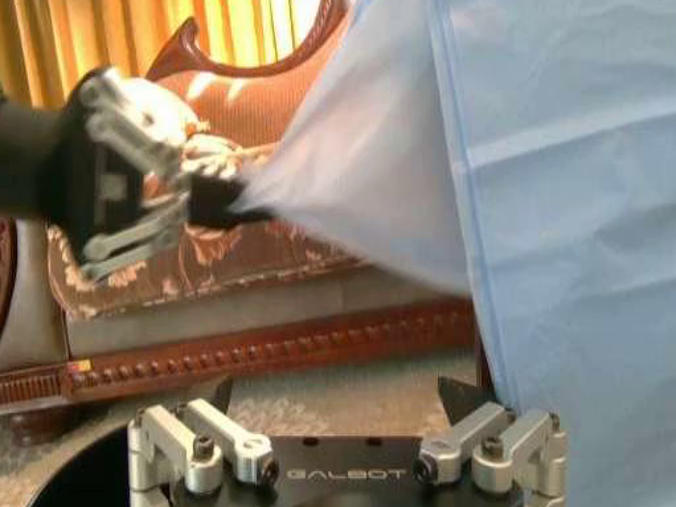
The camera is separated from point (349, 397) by 40.9 in.
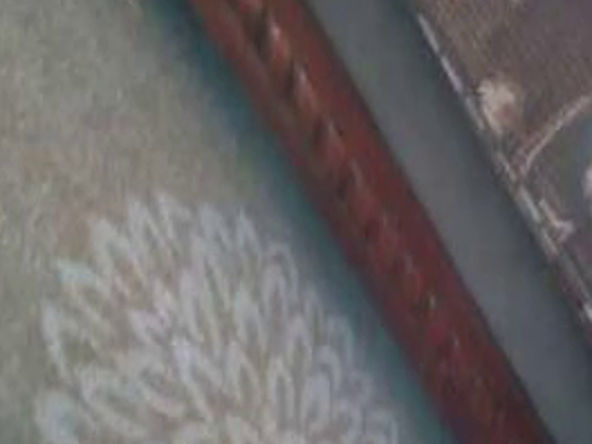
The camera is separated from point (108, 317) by 22.8 in.
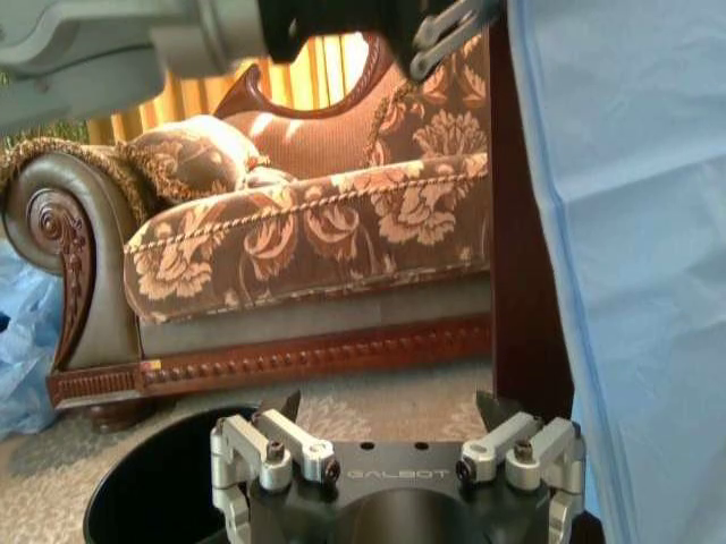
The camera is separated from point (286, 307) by 39.4 in.
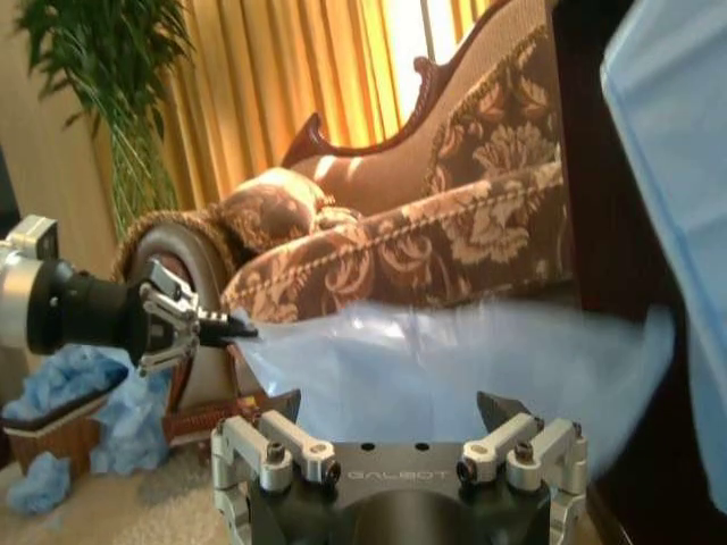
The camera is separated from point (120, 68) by 77.6 in.
